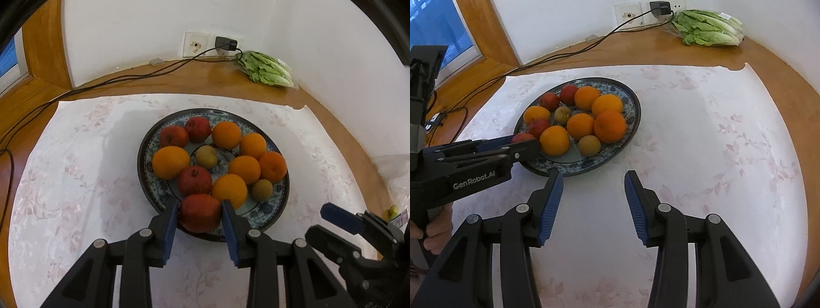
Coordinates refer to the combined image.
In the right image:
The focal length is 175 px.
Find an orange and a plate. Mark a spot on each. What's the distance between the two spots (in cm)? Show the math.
Orange: at (554, 140), depth ≈ 18.7 cm
Plate: at (634, 115), depth ≈ 20.4 cm
Offset in the image plane ≈ 9.5 cm
Depth offset = 20.4 - 18.7 = 1.7 cm
Straight-line distance = √(offset in the image plane² + depth offset²) = √(9.5² + 1.7²) = 9.7 cm
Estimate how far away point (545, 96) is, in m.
0.246
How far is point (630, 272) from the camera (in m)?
0.108
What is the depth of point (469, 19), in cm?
32.8
